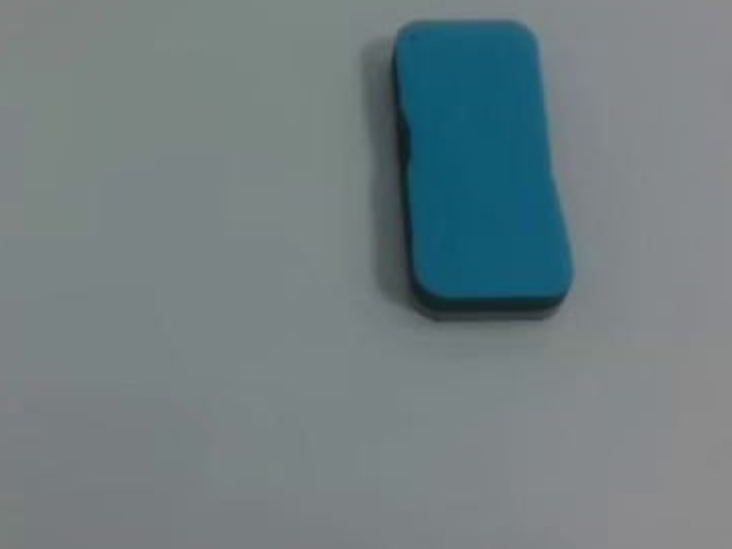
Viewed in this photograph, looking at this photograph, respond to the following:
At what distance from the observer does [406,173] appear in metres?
0.359

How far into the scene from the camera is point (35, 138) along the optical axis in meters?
0.377

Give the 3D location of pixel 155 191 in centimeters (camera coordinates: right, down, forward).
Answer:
(-6.4, -2.5, 37.2)

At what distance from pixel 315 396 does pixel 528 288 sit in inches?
2.57

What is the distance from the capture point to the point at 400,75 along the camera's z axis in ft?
1.211

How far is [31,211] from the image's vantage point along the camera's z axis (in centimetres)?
36.3

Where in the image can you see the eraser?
[481, 173]

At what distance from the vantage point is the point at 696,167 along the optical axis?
1.297 feet

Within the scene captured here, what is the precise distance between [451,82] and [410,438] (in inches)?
4.25

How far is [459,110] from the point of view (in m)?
0.363

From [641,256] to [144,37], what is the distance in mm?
174

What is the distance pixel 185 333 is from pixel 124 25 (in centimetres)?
11.9

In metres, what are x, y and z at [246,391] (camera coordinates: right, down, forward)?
(-0.033, 0.032, 0.338)

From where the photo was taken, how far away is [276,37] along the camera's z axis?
1.337 ft

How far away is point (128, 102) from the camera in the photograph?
0.389 metres
